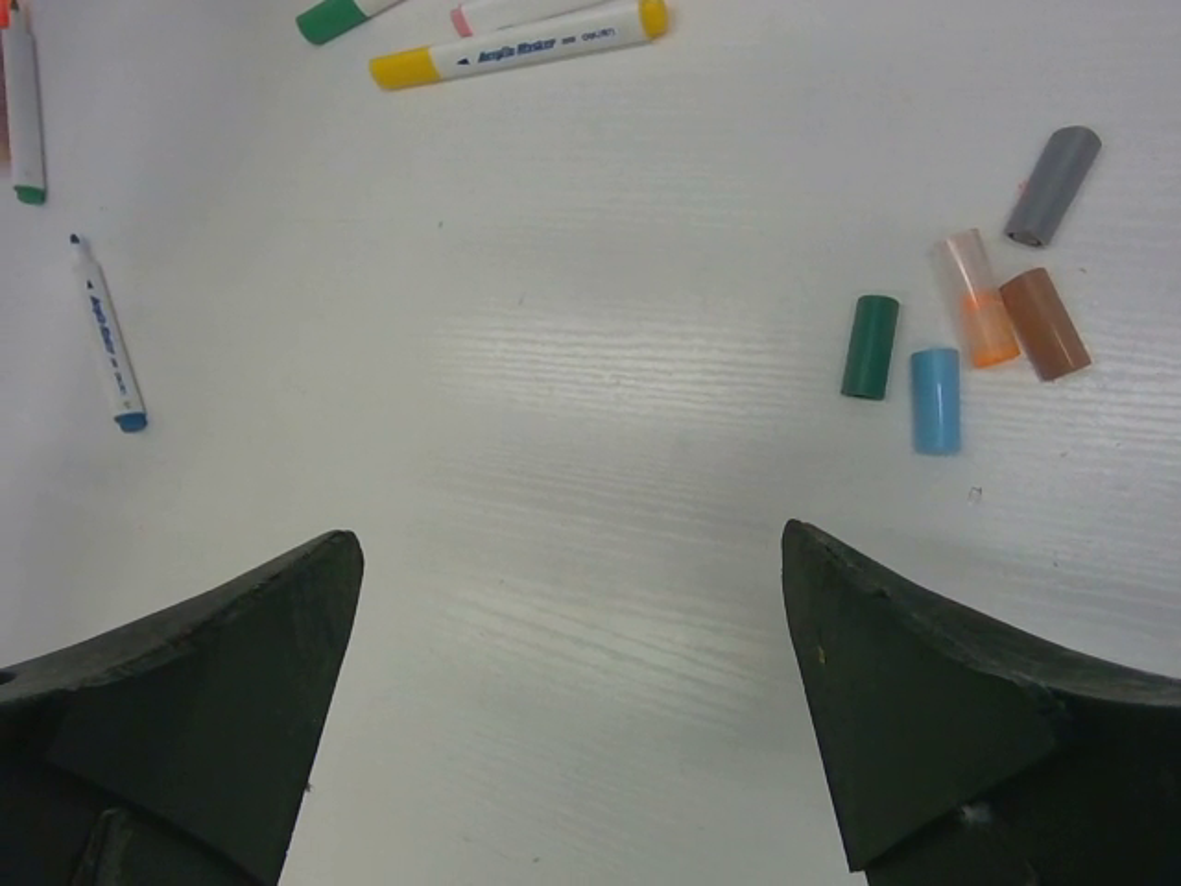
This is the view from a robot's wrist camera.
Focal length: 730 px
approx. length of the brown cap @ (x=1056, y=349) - 2.9 cm
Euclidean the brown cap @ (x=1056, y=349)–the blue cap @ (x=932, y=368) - 3.1 cm
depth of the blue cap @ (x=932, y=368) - 20.8 cm
